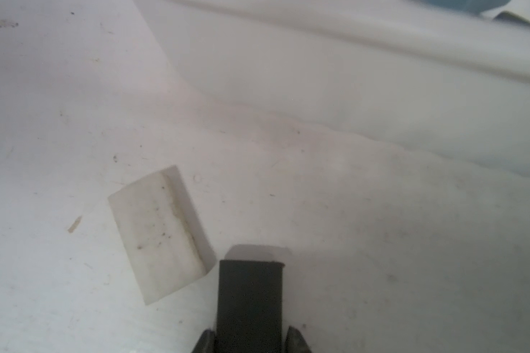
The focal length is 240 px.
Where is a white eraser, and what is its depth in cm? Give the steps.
Location: (160, 234)
Edges: (133, 182), (176, 290)
Span in the image = sqrt((176 - 133)^2 + (290 - 182)^2) = 116 px
Actual span: about 4.4 cm
Depth = focal length * actual span / span in the image = 240 * 4.4 / 116 = 9.1 cm
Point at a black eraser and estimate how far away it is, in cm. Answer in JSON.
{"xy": [249, 289], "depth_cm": 9.2}
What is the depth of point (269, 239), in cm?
10.4
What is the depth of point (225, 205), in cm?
10.6
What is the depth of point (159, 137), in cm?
11.1
